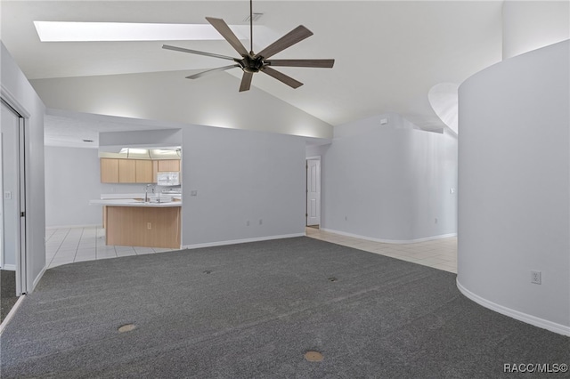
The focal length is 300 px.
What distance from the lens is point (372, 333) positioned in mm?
2564

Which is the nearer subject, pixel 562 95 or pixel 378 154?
pixel 562 95

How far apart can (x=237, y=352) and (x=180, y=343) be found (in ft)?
1.62

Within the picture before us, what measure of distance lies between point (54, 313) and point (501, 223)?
4.53 m

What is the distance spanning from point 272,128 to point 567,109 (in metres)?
5.57

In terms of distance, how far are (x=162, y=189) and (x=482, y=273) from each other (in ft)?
27.7

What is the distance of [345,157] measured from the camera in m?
7.62

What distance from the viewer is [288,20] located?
4324 millimetres

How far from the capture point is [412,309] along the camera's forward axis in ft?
10.0

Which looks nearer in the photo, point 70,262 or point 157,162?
point 70,262

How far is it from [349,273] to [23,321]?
3693mm

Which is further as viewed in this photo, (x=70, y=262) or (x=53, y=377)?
(x=70, y=262)

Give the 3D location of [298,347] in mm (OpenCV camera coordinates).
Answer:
(109, 1245, 2332)

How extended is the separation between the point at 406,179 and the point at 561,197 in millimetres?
3958

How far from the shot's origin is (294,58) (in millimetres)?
5438

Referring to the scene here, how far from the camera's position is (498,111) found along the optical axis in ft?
9.70

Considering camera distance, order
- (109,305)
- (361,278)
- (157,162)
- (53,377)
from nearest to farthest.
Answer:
1. (53,377)
2. (109,305)
3. (361,278)
4. (157,162)

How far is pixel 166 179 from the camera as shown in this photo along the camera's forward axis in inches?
337

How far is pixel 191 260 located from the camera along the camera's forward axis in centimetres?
504

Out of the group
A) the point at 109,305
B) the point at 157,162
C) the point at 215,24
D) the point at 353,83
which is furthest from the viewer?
the point at 157,162

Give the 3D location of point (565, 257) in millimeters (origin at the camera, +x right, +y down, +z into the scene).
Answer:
(2361, 574, 2496)

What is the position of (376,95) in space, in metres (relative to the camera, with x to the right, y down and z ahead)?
(1.91, -1.96, 6.19)

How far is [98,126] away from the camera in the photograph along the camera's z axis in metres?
5.82
